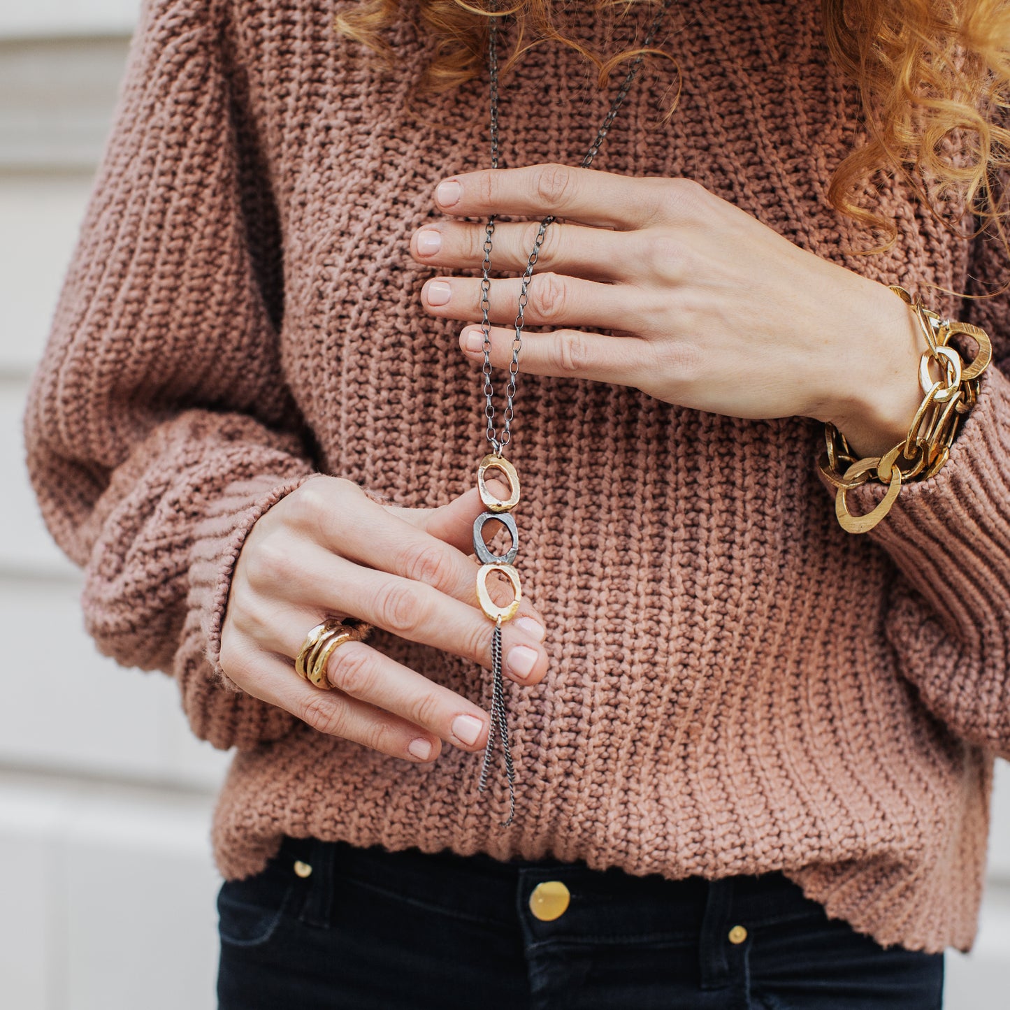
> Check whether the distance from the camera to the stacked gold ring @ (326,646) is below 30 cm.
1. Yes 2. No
2. No
